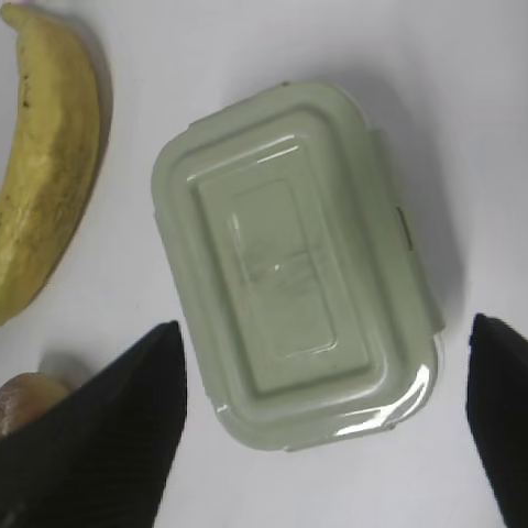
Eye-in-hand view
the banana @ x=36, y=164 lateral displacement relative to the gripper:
Left by 14 centimetres.
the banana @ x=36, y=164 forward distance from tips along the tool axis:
18 centimetres.
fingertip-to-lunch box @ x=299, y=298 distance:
9 centimetres.
